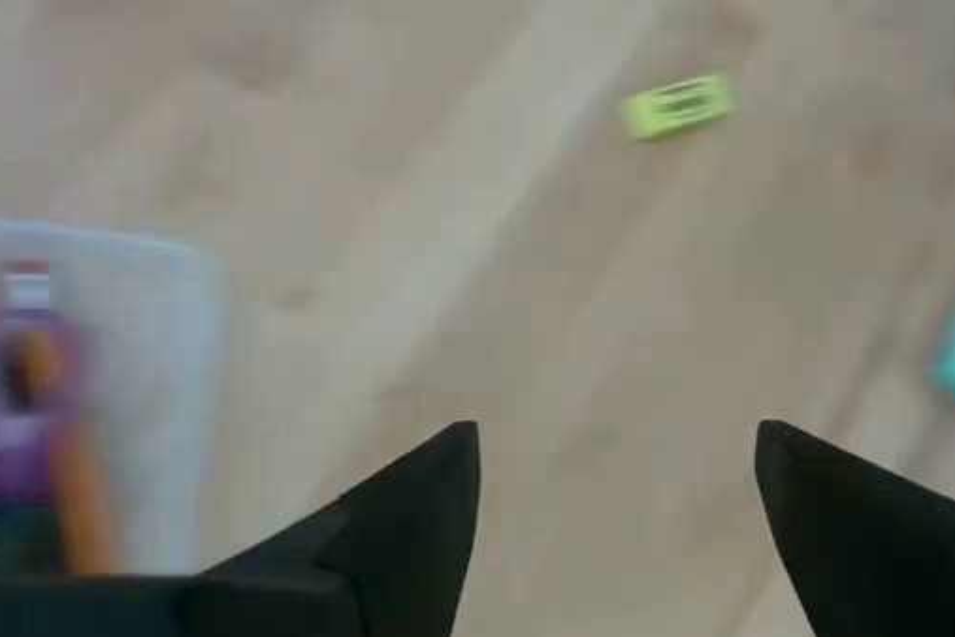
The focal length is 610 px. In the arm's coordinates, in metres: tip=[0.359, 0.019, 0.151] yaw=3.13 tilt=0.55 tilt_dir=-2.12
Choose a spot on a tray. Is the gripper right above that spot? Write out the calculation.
Tray: at (98, 404)
Where the gripper would land: (482, 431)
Error right in the image ≈ -0.140 m
Error up in the image ≈ 0.010 m
Image right, in the arm's axes = (cos(yaw), sin(yaw)) = (cos(3.13), sin(3.13)) = (-1.000, 0.012)
Image up, in the arm's axes = (-sin(yaw), cos(yaw)) = (-0.012, -1.000)
Move = error right × image right + error up × image up = -0.140 × (-1.000, 0.012) + 0.010 × (-0.012, -1.000) = (0.140, -0.012) m
Target = tip + move = (0.359, 0.019) + (0.140, -0.012) = (0.499, 0.007) m
Length of the move = √(0.140² + (-0.012)²) = 0.141 m
Lined up (within 0.02 m)? 0.141 ≥ 0.02, so no
